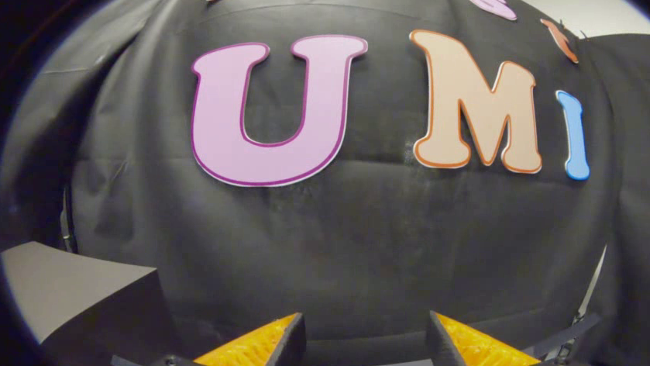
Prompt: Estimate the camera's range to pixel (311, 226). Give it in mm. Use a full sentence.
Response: In camera coordinates, pixel (311, 226) has a depth of 393 millimetres.

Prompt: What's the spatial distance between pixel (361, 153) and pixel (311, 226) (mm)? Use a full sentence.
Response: The actual distance between pixel (361, 153) and pixel (311, 226) is close to 150 millimetres.

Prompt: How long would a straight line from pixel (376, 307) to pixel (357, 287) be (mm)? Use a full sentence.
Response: A straight line from pixel (376, 307) to pixel (357, 287) would be 61 millimetres long.

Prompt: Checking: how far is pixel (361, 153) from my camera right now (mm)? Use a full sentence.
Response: Seen from the camera, pixel (361, 153) lies at a depth of 386 millimetres.

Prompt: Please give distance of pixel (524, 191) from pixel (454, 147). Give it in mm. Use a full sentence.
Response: The segment joining pixel (524, 191) and pixel (454, 147) has a length of 201 millimetres.

